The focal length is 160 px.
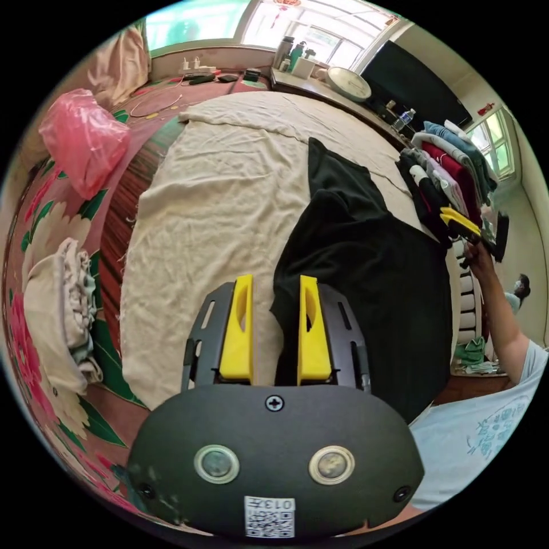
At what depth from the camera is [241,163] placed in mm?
259

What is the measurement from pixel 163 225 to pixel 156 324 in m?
0.143

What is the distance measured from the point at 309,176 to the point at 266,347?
1.093 ft

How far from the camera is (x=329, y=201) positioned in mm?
254

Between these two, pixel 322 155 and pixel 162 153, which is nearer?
pixel 162 153

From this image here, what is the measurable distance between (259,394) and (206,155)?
14.44 inches

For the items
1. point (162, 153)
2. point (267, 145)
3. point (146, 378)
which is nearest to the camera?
point (146, 378)

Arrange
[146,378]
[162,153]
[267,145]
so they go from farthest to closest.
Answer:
[267,145]
[162,153]
[146,378]

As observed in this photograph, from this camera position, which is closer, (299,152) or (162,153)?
(162,153)

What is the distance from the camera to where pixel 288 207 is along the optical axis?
0.267 meters

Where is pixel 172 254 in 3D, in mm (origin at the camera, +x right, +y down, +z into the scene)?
(-146, -35, 197)

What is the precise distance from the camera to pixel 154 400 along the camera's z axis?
0.148 metres

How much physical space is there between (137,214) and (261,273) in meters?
0.223

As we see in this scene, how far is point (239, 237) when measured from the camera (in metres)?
0.231

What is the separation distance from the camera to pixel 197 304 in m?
0.196

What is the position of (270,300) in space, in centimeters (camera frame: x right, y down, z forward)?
(-0.9, 2.9, 22.7)

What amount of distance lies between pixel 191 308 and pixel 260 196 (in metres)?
0.208

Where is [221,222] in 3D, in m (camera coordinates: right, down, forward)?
(-0.084, -0.085, 0.227)

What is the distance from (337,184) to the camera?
0.312 m

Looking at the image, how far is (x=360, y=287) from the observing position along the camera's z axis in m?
0.265

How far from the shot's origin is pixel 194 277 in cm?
20.1

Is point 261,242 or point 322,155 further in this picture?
point 322,155

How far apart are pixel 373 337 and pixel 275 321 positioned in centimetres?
18.0
